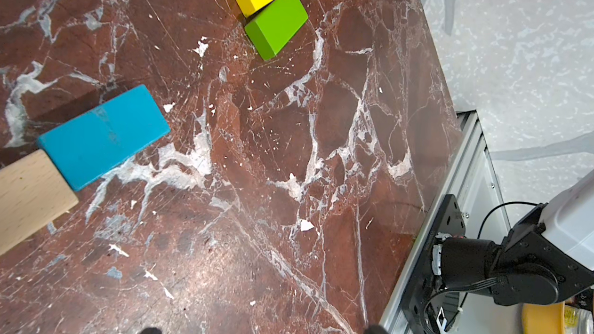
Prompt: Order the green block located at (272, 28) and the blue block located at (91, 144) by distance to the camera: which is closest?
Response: Pretty sure it's the blue block.

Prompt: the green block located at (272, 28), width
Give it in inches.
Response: Probably around 1.2 in.

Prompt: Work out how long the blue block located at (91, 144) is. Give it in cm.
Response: It's 5.9 cm long.

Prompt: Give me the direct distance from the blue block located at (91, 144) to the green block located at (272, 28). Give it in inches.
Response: I'd say 6.3 in.

